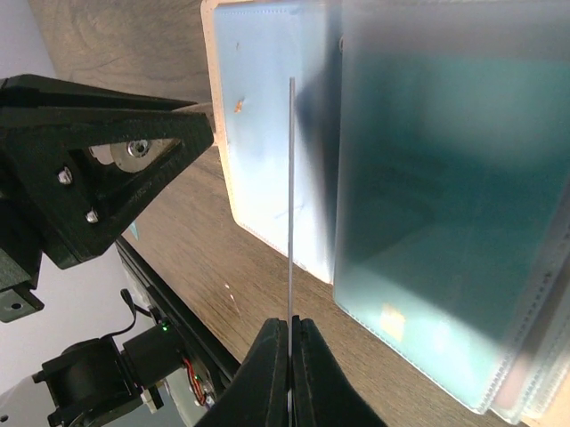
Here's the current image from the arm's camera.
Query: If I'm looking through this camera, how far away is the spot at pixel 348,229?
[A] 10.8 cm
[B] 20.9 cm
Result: A
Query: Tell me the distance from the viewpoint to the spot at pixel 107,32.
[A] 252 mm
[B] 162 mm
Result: A
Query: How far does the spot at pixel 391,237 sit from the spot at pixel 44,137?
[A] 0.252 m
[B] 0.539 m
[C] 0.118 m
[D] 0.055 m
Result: C
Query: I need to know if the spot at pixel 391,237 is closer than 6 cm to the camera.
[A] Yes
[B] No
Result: B
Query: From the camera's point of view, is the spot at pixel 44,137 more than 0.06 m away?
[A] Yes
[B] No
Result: A
